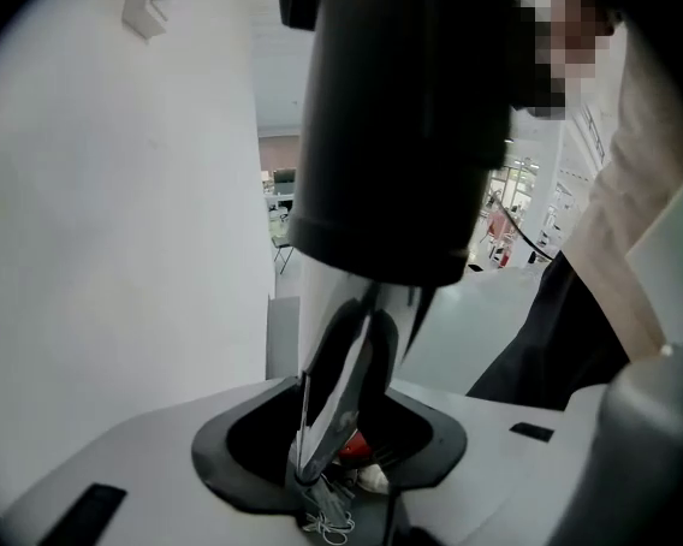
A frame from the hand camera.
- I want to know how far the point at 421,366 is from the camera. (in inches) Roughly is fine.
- Roughly 39in from the viewpoint.
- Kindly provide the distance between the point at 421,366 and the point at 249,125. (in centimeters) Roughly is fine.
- ~216cm
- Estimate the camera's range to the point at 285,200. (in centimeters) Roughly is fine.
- The point at 285,200 sits about 351cm away.
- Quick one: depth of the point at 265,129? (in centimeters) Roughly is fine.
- The depth is 401cm.
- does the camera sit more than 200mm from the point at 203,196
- Yes
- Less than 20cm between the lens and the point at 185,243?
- No
